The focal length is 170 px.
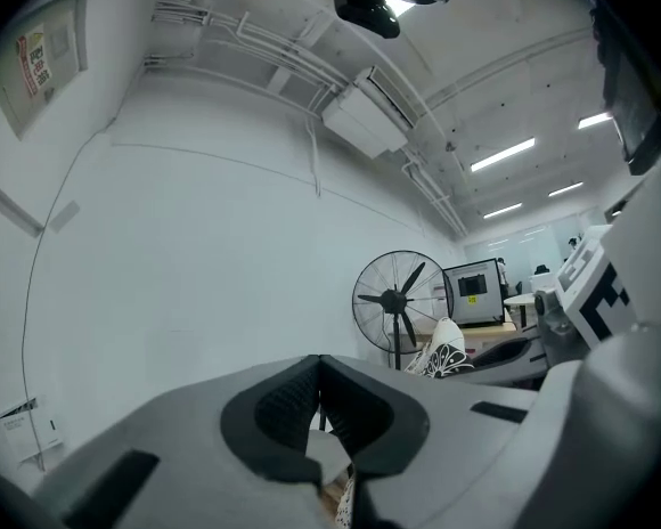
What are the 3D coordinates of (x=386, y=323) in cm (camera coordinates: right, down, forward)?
(45.9, 47.0, 131.6)

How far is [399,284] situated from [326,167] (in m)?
1.42

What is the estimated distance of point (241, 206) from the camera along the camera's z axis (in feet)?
3.41

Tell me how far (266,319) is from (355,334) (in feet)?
2.58

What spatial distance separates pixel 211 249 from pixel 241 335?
0.53 meters

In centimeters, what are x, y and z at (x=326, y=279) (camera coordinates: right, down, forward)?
(-3.1, 12.2, 135.3)

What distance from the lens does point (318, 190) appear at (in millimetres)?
1548

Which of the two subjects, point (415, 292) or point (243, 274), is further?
point (415, 292)

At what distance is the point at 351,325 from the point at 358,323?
0.204 ft

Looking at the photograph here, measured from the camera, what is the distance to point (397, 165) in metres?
3.02

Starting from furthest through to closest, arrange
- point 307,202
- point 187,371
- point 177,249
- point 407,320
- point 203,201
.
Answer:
point 307,202 > point 407,320 > point 203,201 > point 177,249 > point 187,371

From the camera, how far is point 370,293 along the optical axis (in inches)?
56.06

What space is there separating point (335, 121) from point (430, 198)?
2.46 m

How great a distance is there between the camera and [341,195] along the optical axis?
5.799ft

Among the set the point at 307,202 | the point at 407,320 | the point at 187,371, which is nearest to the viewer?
the point at 187,371

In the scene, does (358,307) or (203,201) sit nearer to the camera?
(203,201)

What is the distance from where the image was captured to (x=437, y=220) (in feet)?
14.15

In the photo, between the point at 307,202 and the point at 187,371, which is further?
the point at 307,202

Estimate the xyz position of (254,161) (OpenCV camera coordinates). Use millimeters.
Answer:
(-590, -830, 1180)

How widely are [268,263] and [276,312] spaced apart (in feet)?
1.06

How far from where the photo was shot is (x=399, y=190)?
2.97 m

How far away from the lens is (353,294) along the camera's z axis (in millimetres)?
1490

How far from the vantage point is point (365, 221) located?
1932 millimetres
